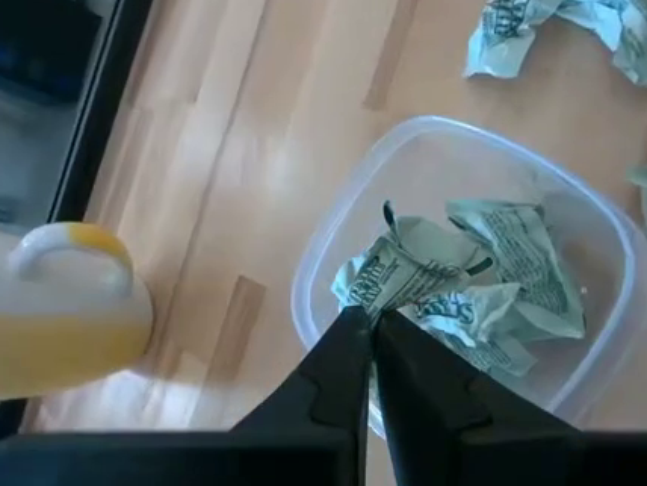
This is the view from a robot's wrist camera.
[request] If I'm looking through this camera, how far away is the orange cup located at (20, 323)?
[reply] 22.3cm.
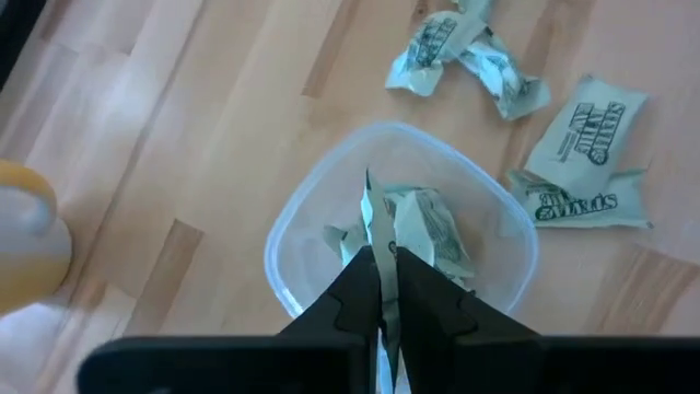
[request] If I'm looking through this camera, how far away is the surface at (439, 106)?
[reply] 18.7cm.
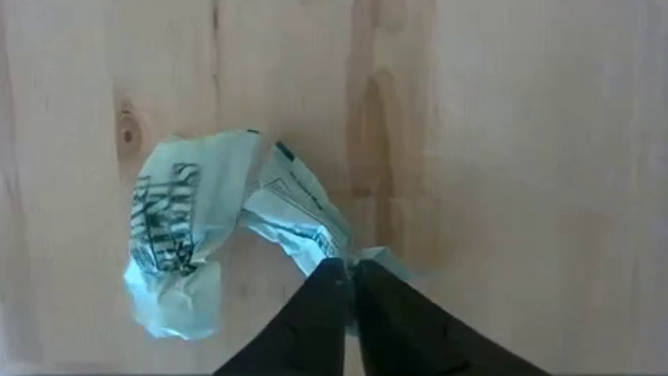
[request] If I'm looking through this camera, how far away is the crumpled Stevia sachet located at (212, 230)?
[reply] 11.2cm.
